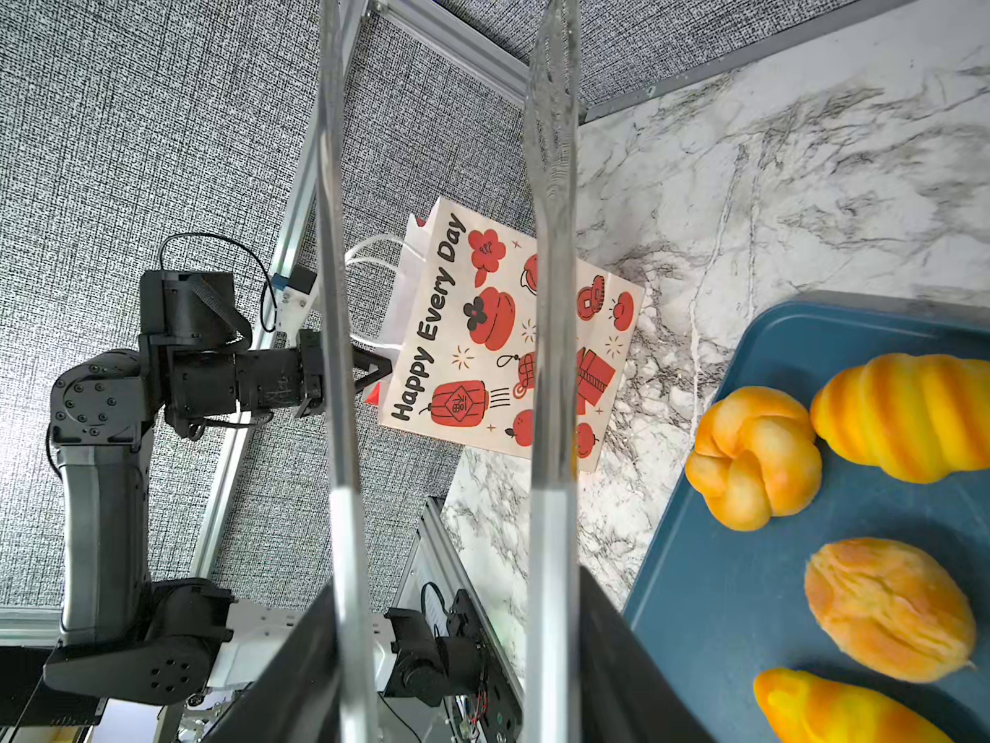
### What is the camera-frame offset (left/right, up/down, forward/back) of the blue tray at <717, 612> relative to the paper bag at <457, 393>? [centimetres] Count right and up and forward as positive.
20.6, -15.7, -7.5

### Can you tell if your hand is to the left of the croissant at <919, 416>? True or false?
True.

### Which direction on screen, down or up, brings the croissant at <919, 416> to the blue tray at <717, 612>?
down

